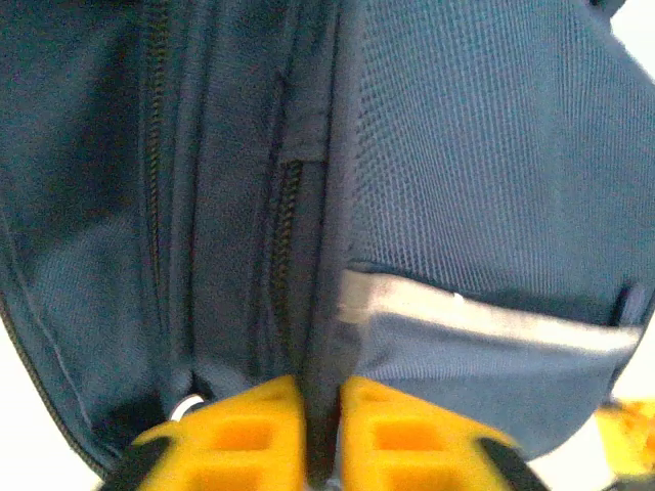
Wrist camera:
> Of the two, the spot at pixel (25,474) and the spot at pixel (111,351), which is closest to the camera?
The spot at pixel (111,351)
> What depth does the camera see the spot at pixel (117,358) at?
12.0 cm
> How far away does the spot at pixel (63,206) sit from the point where this was shot?
10.7 cm
> What's the 3D distance the spot at pixel (117,358) to the spot at pixel (25,474)?
10.0 cm
> How far from the camera would you say the spot at pixel (62,352) is?
11.4 cm
> I'd like the distance from the camera to the spot at pixel (88,362).
11.8 cm
> Is the spot at pixel (98,377) more than 20 cm from where the picture was taken?
No
